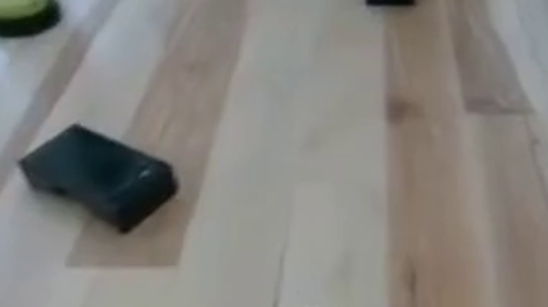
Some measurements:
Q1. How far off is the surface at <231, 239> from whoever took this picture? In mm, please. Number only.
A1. 283

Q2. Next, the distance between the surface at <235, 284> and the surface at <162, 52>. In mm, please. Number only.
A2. 195

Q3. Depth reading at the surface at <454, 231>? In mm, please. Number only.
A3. 273

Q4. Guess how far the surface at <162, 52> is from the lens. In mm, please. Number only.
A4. 414

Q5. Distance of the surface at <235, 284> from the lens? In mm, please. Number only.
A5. 262

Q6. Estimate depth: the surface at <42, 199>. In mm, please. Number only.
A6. 314

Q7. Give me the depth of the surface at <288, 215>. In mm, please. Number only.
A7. 291

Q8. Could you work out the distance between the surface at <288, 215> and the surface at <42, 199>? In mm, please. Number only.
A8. 112

